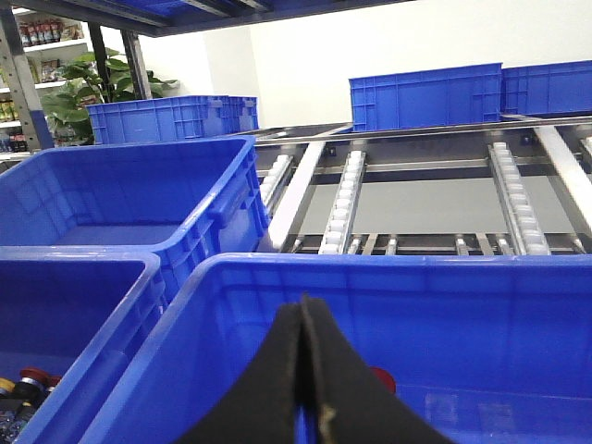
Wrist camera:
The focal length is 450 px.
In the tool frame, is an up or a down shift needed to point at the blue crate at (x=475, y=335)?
down

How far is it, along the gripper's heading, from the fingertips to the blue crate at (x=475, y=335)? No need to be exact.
around 26 centimetres

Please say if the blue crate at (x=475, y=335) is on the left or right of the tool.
right

